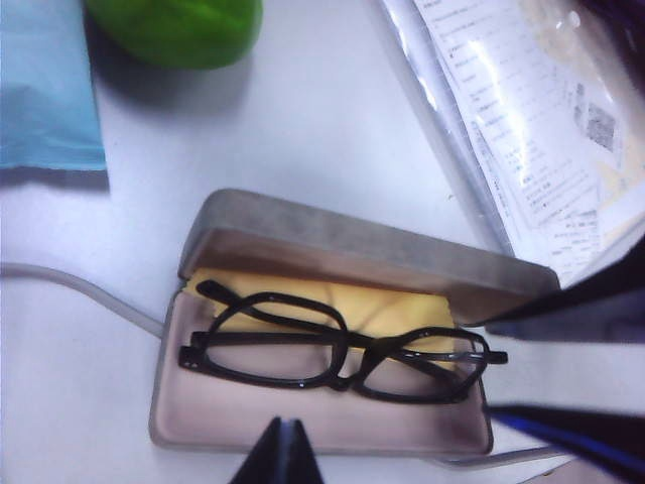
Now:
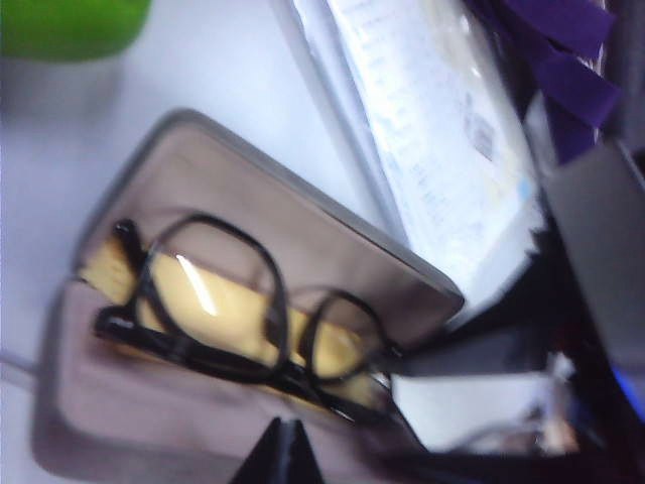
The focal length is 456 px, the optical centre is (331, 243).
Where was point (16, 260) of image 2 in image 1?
[171, 205]
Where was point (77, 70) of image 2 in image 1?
[217, 79]
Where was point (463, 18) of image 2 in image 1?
[572, 14]
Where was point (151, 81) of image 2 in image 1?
[268, 85]
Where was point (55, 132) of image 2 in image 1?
[201, 121]
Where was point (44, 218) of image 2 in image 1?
[190, 178]
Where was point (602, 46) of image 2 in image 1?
out of view
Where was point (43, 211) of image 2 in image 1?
[190, 173]
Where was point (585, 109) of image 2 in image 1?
out of view
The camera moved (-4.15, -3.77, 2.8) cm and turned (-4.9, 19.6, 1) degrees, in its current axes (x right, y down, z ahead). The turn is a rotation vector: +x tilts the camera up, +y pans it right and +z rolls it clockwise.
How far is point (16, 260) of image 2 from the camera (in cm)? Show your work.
Same point in image 1: (171, 205)
Lens distortion: small
Without the rotation = (171, 205) rotated by (4.9, -19.6, -1) degrees = (-42, 157)
Parallax in y = 157 - 260 = -103 px
Pixels from centre = 157 - 243 = -86 px
Depth = (focal length * move down - pixels from centre * move ahead) / parallax = (456 * (-3.77) - (-86) * 2.8) / (-103) = (-1719.12 - (-240.8)) / (-103) = -1478.32 / (-103) = 14.4 cm
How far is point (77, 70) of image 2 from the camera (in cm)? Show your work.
Same point in image 1: (217, 79)
Lens distortion: small
Without the rotation = (217, 79) rotated by (4.9, -19.6, -1) degrees = (14, 4)
Parallax in y = 4 - 70 = -66 px
Pixels from centre = 4 - 243 = -239 px
Depth = (focal length * move down - pixels from centre * move ahead) / parallax = (456 * (-3.77) - (-239) * 2.8) / (-66) = (-1719.12 - (-669.2)) / (-66) = -1049.92 / (-66) = 15.9 cm
